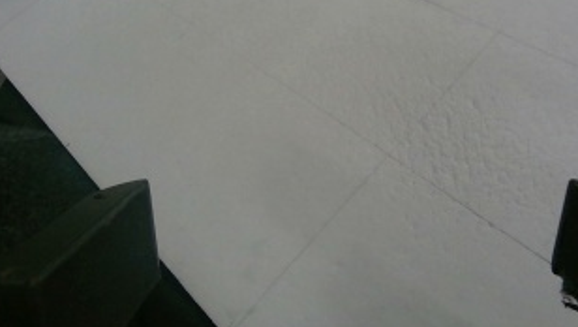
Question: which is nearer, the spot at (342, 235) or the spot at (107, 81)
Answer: The spot at (342, 235)

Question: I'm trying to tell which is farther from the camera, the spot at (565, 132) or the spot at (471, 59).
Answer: The spot at (471, 59)

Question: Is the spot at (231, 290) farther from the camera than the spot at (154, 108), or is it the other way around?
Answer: The spot at (154, 108)

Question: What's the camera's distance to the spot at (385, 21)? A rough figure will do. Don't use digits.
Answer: Two hundred thirty-one millimetres

